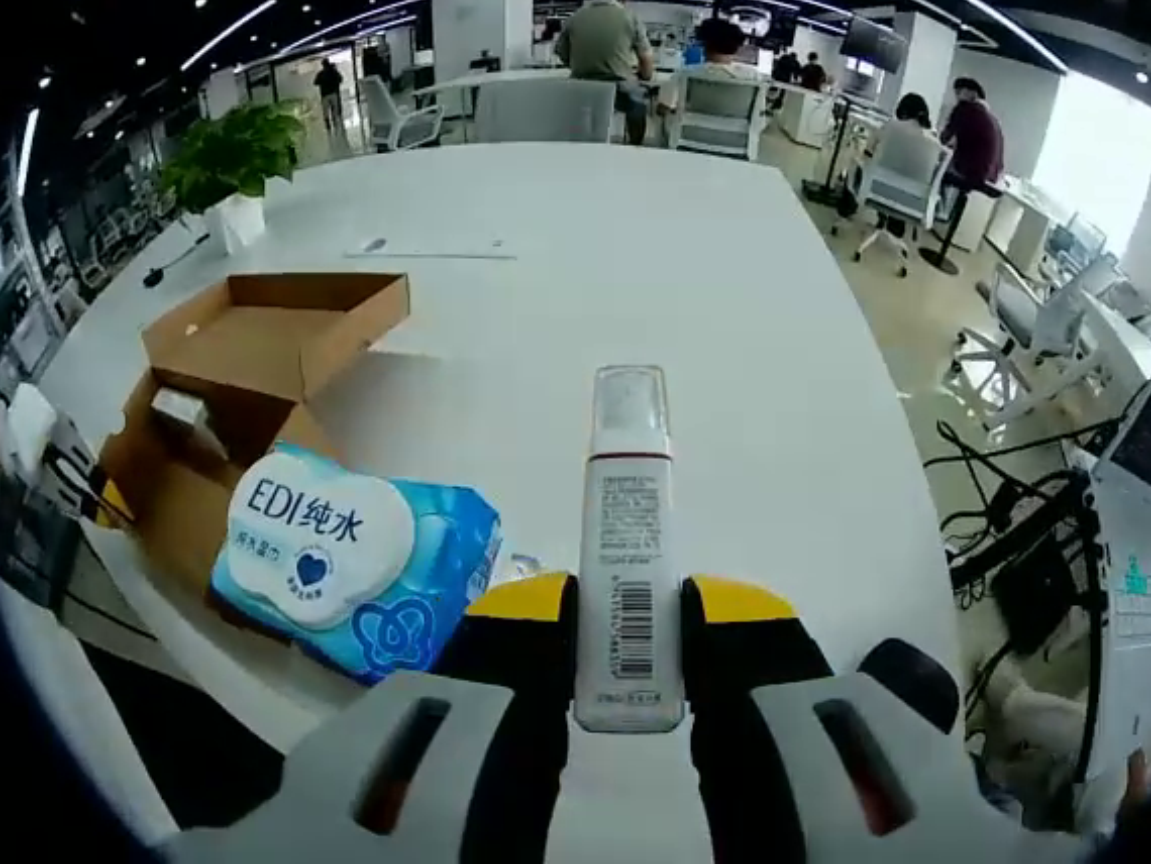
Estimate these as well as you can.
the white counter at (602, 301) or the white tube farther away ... white counter
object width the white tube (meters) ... 0.023
